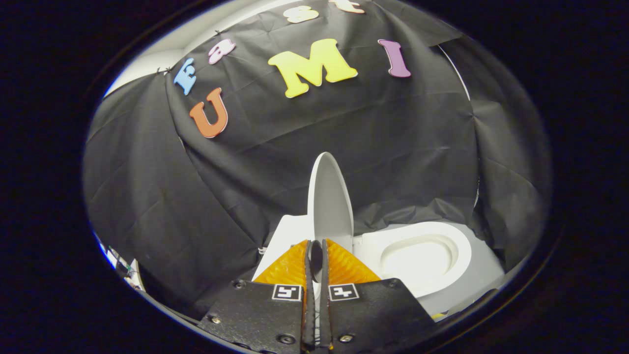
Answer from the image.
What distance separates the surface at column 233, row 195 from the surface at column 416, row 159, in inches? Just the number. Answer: 55.0
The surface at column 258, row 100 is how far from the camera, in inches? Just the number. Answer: 29.5
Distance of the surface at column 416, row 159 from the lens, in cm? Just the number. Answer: 93.1
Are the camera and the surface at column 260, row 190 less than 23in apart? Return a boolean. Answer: False
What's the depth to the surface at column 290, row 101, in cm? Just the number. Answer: 75.1
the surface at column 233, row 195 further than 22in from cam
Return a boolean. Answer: True
